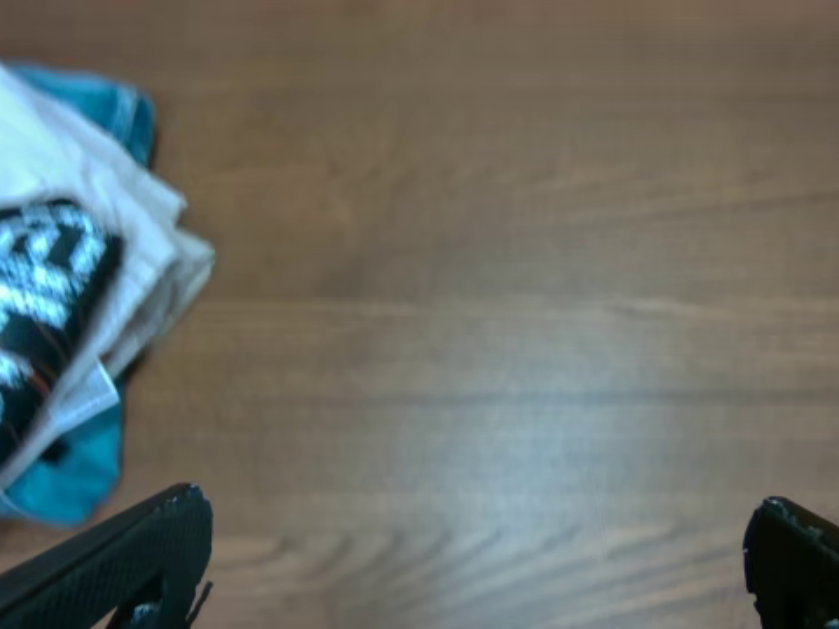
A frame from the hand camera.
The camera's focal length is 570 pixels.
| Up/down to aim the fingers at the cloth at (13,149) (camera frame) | up |
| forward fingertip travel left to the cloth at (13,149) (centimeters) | 28 |
